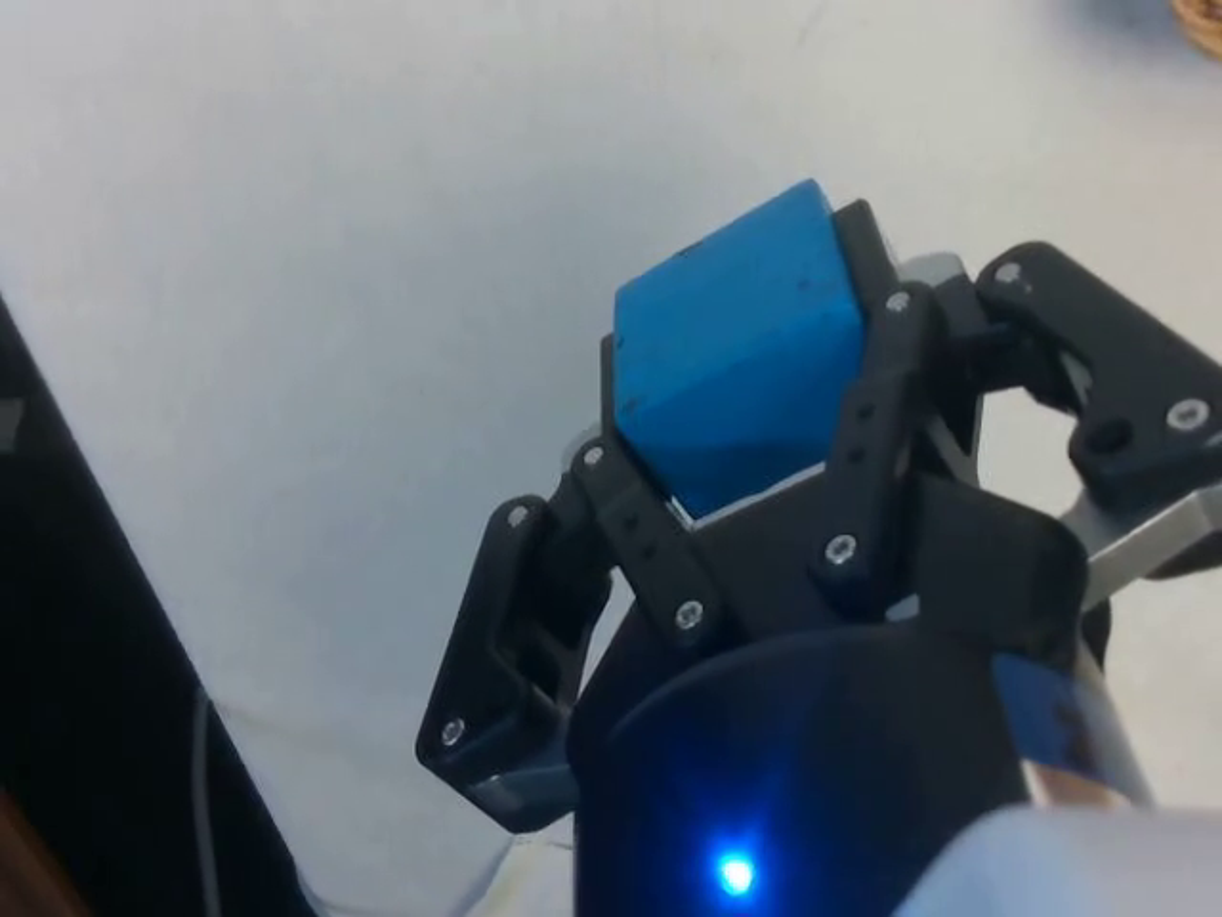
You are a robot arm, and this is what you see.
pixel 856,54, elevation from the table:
0 centimeters
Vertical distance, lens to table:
37 centimeters
